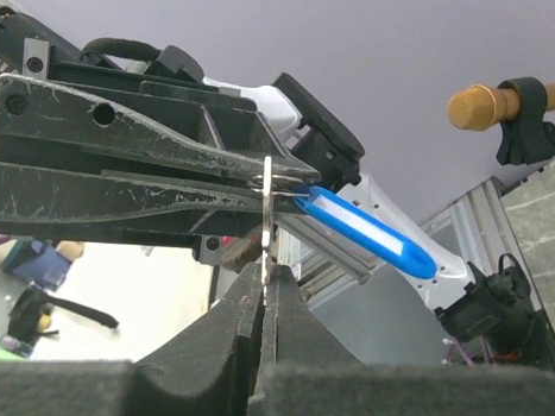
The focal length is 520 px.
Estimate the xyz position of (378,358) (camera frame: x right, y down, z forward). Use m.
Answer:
(0.170, 0.252, 0.864)

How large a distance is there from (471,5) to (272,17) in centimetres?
27.7

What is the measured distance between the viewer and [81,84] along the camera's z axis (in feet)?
0.716

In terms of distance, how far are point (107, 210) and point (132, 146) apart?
0.085 feet

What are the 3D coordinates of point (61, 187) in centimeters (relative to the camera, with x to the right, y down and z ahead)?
(-7.9, -0.8, 19.0)

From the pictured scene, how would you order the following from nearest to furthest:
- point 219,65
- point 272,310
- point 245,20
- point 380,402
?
point 380,402
point 272,310
point 245,20
point 219,65

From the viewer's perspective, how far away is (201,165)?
172 mm

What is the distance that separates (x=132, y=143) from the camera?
180 millimetres

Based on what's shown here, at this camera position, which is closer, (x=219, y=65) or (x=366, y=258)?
(x=219, y=65)

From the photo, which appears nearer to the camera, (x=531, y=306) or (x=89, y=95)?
(x=89, y=95)

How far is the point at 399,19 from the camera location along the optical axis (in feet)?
2.375

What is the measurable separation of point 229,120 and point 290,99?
1.126 feet

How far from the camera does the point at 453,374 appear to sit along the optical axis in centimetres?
3.3

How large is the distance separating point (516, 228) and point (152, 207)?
0.739 m

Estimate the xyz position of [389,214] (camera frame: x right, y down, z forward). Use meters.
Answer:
(0.125, 0.007, 0.575)

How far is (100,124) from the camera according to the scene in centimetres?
18.5

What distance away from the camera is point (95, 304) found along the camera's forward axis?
9.223 feet

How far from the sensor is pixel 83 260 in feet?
9.595

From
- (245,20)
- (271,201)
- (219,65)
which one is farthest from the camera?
(219,65)

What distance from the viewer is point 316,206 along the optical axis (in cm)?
15.4

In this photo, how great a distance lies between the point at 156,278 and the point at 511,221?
264.3 centimetres

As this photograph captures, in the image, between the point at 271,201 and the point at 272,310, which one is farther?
the point at 271,201

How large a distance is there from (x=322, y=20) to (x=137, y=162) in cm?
61.8
